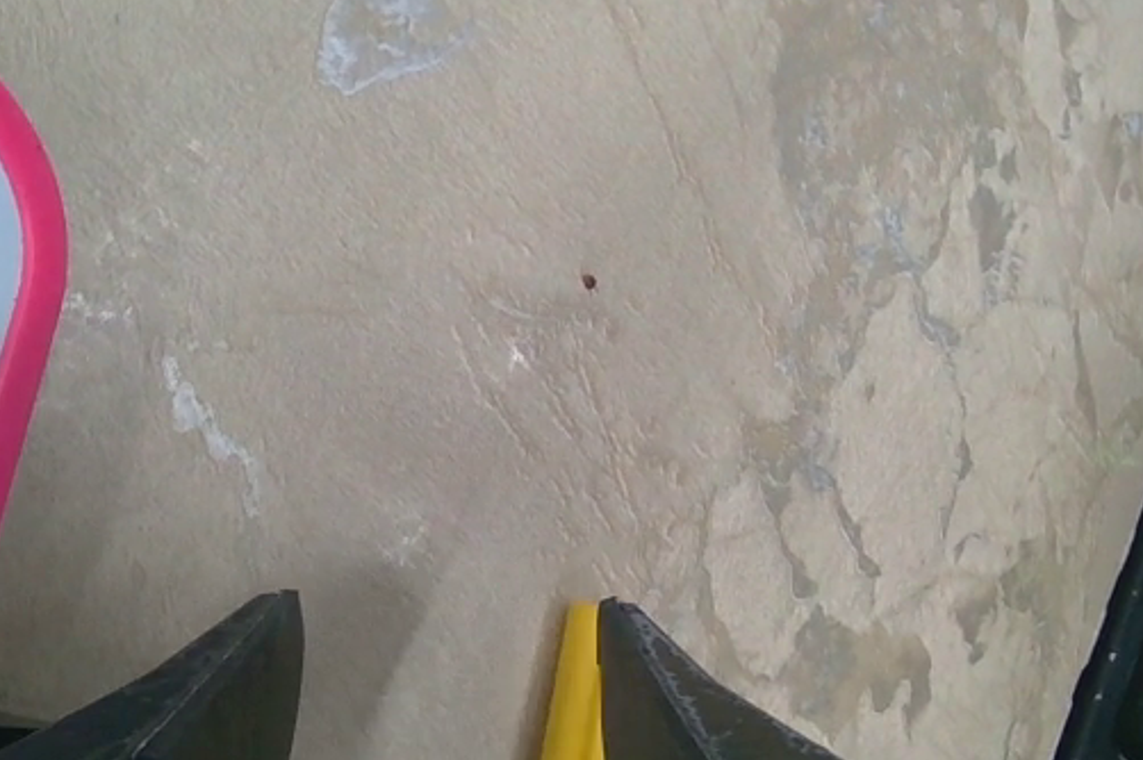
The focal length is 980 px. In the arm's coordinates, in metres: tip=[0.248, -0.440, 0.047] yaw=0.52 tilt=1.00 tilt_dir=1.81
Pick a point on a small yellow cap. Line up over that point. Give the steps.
Small yellow cap: pixel (572, 715)
Going straight down, the gripper lands at: (376, 612)
Gap right in the image ≈ 0.041 m
Gap up in the image ≈ -0.021 m
Image right, in the arm's axes = (cos(yaw), sin(yaw)) = (cos(0.52), sin(0.52)) = (0.868, 0.497)
Image up, in the arm's axes = (-sin(yaw), cos(yaw)) = (-0.497, 0.868)
Move = gap right * image right + gap up * image up = 0.041 * (0.868, 0.497) + (-0.021) * (-0.497, 0.868) = (0.046, 0.002) m
Target = tip + move = (0.248, -0.440) + (0.046, 0.002) = (0.294, -0.438) m
Distance to move = sqrt(0.046^2 + 0.002^2) = 0.046 m
Already lined up (within 0.02 m)? 0.046 >= 0.02, so no
